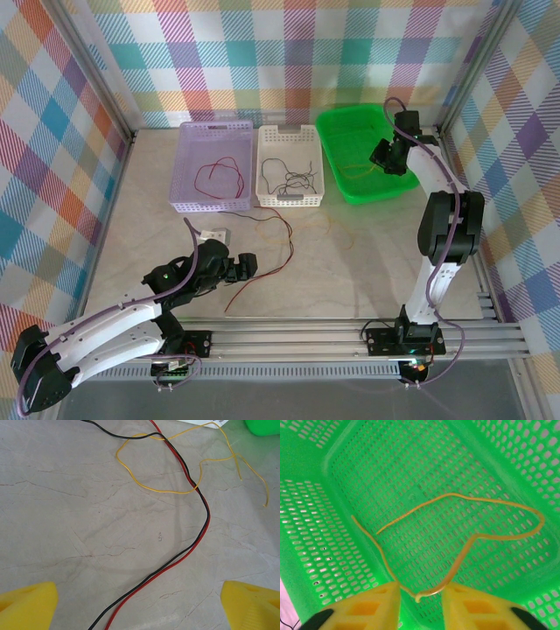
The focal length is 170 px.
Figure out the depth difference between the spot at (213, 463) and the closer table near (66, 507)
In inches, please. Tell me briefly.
Just about 4.2 in.
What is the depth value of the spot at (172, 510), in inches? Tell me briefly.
About 9.4 in.
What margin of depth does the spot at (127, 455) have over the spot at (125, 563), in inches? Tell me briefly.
Estimated 1.3 in.
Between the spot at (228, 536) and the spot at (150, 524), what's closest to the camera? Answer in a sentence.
That's the spot at (150, 524).
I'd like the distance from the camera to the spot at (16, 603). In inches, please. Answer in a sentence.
I'd say 2.7 in.
